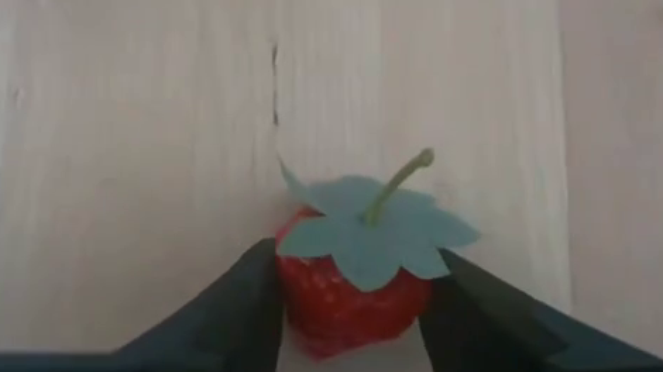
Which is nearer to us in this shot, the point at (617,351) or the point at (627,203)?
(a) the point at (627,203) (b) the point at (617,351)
(b) the point at (617,351)
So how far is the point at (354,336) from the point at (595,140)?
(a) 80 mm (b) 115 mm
(a) 80 mm
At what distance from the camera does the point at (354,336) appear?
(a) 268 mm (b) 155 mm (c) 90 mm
(c) 90 mm
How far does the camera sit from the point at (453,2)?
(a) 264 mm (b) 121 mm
(b) 121 mm
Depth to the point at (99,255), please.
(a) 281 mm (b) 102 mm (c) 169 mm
(b) 102 mm
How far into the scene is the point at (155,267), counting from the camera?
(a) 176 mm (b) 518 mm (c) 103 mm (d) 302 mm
(c) 103 mm
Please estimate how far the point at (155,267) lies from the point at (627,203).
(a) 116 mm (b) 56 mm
(a) 116 mm
